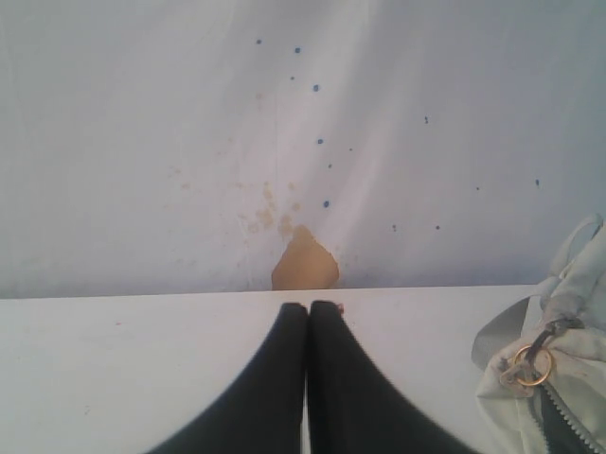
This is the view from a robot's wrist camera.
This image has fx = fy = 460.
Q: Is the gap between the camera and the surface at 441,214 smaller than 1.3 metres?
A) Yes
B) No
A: A
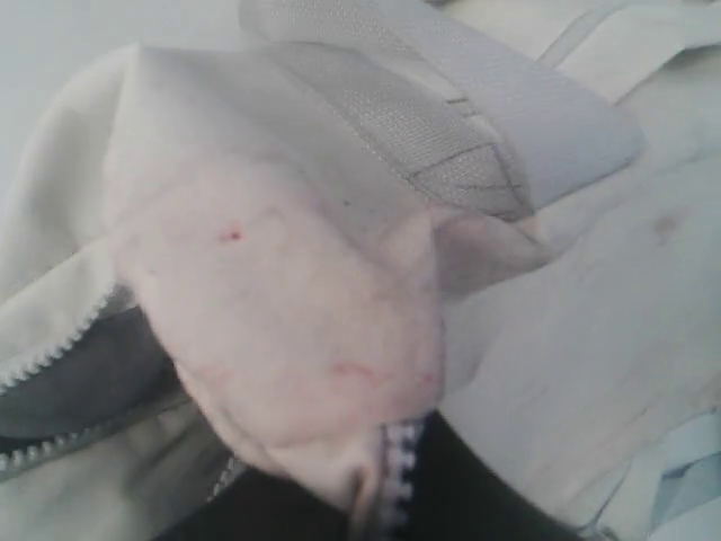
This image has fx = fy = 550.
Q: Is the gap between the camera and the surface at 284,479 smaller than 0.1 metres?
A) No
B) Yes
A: B
